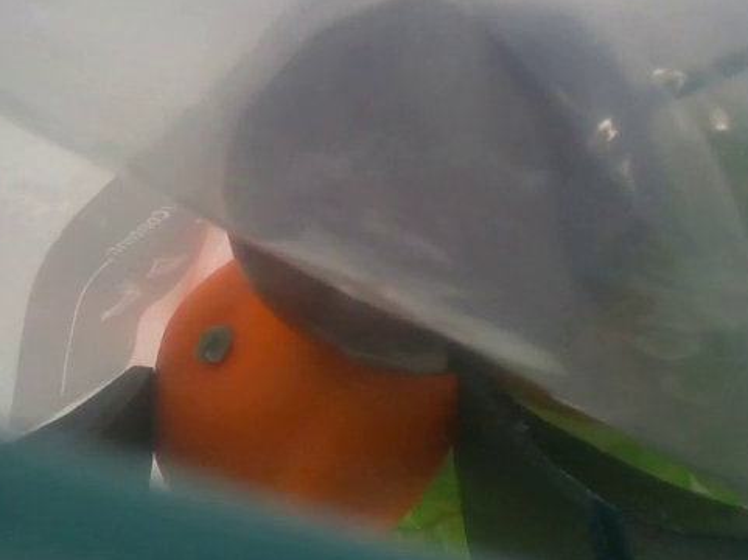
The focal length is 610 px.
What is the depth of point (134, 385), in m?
0.13
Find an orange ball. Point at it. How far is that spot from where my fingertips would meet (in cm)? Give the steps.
Where the fingertips would meet: pixel (308, 380), depth: about 14.9 cm
Orange ball: pixel (266, 409), depth: about 11.4 cm
Ahead = object depth - fingertip depth = 11.4 - 14.9 = -3.5 cm
Right of the fingertips: about -0.7 cm
Down from the fingertips: about 0.1 cm
Distance = sqrt(ahead^2 + right^2 + down^2) = sqrt((-3.5)^2 + (-0.7)^2 + 0.1^2) = 3.6 cm
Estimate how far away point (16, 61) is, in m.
0.21
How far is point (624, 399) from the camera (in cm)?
14.2
